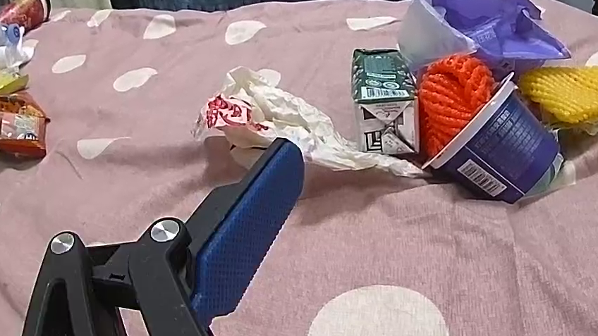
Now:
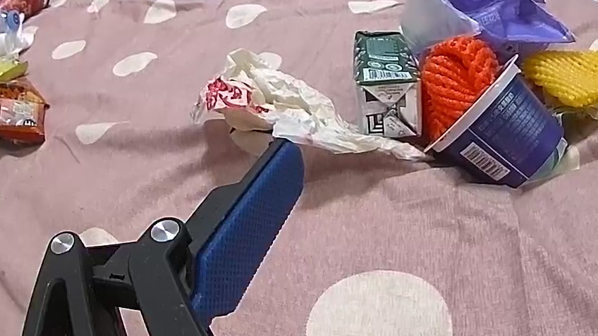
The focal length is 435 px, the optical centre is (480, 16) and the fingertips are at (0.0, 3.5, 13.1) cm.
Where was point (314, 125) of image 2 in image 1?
[313, 142]
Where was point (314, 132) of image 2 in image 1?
[312, 150]
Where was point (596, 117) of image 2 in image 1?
[591, 132]
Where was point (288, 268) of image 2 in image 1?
[288, 282]
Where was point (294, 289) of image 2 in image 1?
[294, 304]
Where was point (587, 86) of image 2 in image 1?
[582, 102]
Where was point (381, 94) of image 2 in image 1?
[379, 111]
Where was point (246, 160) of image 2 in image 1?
[246, 169]
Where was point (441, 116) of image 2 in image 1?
[438, 133]
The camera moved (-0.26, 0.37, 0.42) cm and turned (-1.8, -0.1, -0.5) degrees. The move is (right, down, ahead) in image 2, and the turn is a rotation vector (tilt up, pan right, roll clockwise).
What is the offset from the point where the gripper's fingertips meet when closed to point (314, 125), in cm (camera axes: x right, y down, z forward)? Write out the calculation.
Match in image 1: (313, 142)
Lens distortion: too large to triangulate
Estimated depth ~ 26.8 cm
Right of the camera ~ -11.1 cm
Down from the camera ~ 7.2 cm
Offset = (right, down, depth) - fingertips = (-11.1, 7.2, 26.8) - (0.0, 3.5, 13.1) = (-11.1, 3.7, 13.7) cm
Would closing now pinch that exact spot? no
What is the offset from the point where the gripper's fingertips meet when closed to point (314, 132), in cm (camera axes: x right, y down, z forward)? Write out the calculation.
Match in image 1: (312, 150)
Lens distortion: too large to triangulate
Estimated depth ~ 26.1 cm
Right of the camera ~ -10.8 cm
Down from the camera ~ 7.6 cm
Offset = (right, down, depth) - fingertips = (-10.8, 7.6, 26.1) - (0.0, 3.5, 13.1) = (-10.8, 4.1, 13.0) cm
Would closing now pinch that exact spot? no
